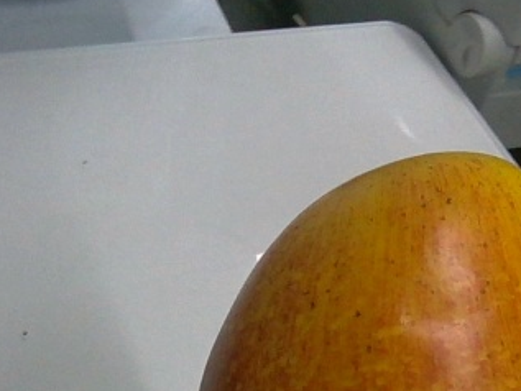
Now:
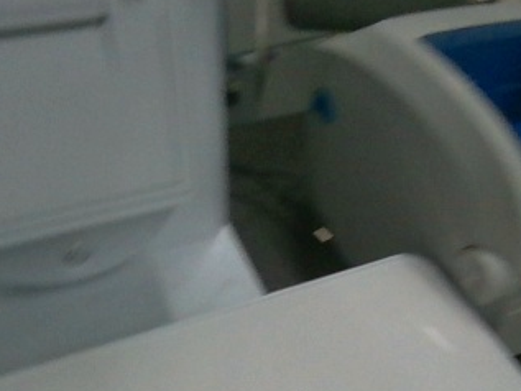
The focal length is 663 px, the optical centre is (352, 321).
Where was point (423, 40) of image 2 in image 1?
out of view
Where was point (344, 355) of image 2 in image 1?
[323, 100]
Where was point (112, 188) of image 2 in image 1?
out of view
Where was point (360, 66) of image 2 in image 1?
out of view
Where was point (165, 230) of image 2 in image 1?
out of view
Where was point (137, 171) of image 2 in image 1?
out of view
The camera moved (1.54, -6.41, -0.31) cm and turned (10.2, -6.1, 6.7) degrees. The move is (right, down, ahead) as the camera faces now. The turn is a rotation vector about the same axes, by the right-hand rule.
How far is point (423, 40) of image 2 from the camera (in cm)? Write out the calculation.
Match in image 1: out of view, so can't triangulate
Estimated depth ≈ 41.4 cm
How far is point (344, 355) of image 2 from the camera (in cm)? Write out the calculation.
Match in image 1: (323, 100)
Lens distortion: small
With the camera's turn undone = (323, 100) rotated by (-10.2, 6.1, -6.7) degrees = (376, 226)
Shift in y = 226 − 355 = -129 px
Pixels from centre = 226 − 321 = -95 px
Depth = (focal length × move down − pixels from centre × move ahead) / shift = (663 × (-6.41) − (-95) × (-0.31)) / (-129) = (-4249.83 − 29.45) / (-129) = -4279.28 / (-129) = 33.2 cm
